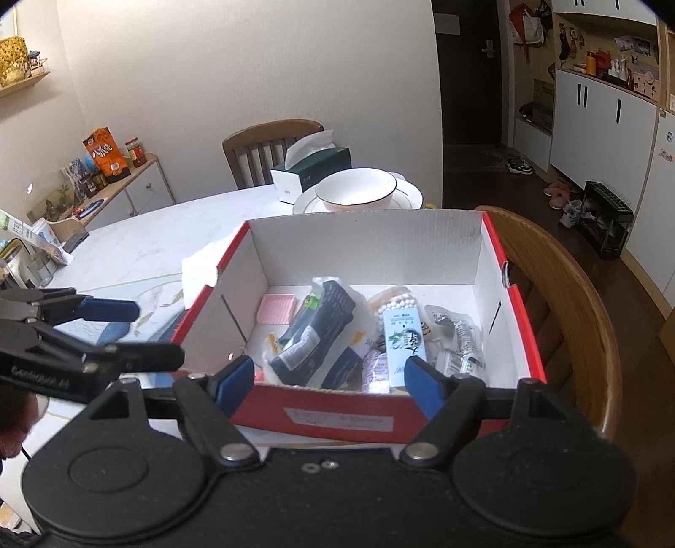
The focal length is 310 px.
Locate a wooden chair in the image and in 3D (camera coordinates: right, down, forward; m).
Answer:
(570, 295), at (0.310, 0.009, 0.320)

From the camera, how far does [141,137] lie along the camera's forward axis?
1157 mm

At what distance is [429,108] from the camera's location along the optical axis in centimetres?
110.8

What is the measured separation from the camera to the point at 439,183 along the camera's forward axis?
1.351m

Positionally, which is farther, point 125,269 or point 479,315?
point 125,269

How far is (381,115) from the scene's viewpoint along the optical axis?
1.143 m

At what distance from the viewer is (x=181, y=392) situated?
8.0 centimetres

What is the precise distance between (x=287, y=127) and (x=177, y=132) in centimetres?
51.6

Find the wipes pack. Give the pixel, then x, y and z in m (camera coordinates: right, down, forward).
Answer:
[321,333], at (-0.007, 0.034, 0.239)

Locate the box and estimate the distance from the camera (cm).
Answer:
(338, 417), 21.6 cm

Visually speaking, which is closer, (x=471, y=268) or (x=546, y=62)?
(x=471, y=268)

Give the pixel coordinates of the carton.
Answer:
(401,346)

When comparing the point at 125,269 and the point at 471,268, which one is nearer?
the point at 471,268

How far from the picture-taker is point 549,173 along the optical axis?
195.5cm

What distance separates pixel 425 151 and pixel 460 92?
1.717 metres

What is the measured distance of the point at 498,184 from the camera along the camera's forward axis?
2.071 m

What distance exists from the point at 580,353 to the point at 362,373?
0.271 m

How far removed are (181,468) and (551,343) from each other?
0.478m

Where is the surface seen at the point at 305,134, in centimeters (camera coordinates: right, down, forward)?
(-9.6, -60.0, 112.1)

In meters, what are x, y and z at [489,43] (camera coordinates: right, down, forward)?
(1.422, -2.198, 1.892)

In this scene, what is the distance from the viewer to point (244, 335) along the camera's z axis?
1.164 ft
